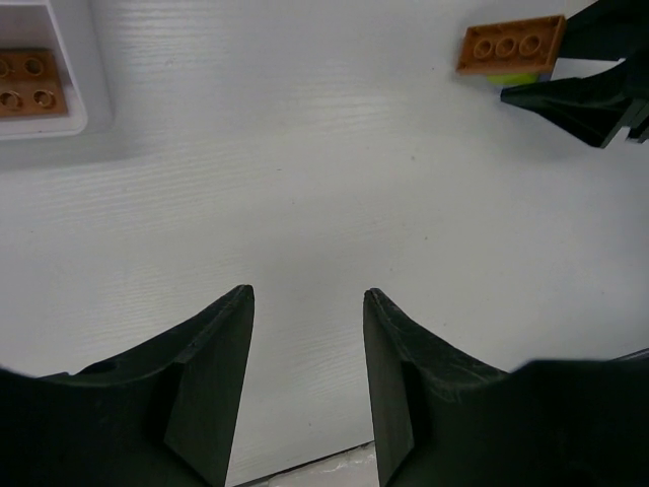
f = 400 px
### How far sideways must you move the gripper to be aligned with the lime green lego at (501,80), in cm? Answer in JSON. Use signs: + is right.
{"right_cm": 13.7}

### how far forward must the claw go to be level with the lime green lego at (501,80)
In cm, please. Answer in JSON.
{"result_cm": 19.7}

